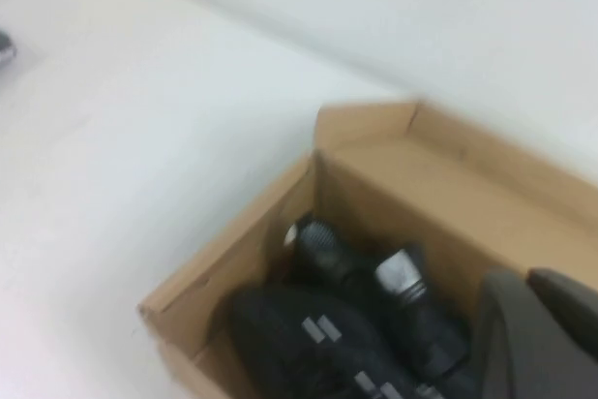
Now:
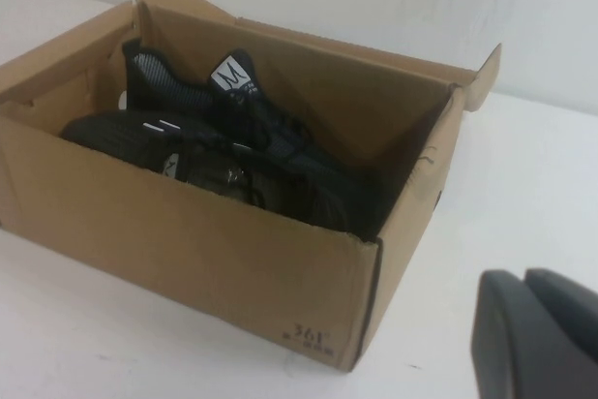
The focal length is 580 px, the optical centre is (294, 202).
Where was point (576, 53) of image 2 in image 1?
out of view
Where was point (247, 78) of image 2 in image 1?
[417, 277]
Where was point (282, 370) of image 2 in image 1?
out of view
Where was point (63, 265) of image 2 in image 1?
out of view
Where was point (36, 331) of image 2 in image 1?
out of view
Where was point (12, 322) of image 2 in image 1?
out of view
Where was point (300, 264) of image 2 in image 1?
out of view
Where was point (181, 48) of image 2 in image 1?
[353, 199]
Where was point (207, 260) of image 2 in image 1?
out of view
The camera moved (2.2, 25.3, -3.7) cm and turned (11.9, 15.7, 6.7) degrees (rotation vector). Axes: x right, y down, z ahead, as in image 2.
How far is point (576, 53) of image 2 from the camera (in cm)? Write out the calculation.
Match in image 1: out of view, so can't triangulate
Estimated depth ≈ 65.3 cm
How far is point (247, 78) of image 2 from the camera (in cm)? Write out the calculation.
Match in image 1: (417, 277)
Lens distortion: small
Without the rotation = (417, 277) rotated by (-11.9, -15.7, -6.7) degrees = (273, 396)
Disparity in y = 396 - 78 = 318 px
Pixels from centre = 396 - 202 = 194 px
Depth = (focal length * move down - pixels from centre * move ahead) / disparity = (580 * 25.3 - 194 * (-3.7)) / 318 = (14674 - (-717.8)) / 318 = 15391.8 / 318 = 48.4 cm
